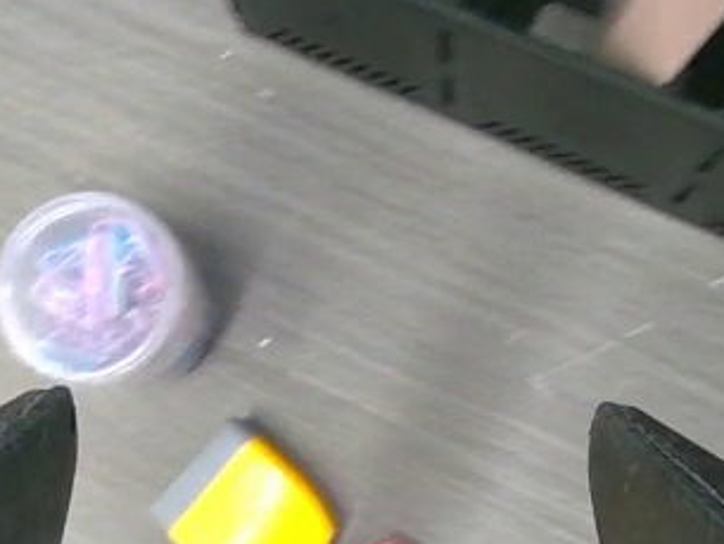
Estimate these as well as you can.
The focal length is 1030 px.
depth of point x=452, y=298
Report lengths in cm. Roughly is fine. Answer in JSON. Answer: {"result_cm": 36}
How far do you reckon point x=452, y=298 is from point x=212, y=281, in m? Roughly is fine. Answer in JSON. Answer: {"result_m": 0.09}
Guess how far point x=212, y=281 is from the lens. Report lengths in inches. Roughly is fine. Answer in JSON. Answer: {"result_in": 14}
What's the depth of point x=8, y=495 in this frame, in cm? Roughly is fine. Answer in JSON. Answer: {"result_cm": 12}
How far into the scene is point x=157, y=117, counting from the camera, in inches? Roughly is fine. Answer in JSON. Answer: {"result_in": 15}
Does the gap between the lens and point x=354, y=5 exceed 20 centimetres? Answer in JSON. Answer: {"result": true}
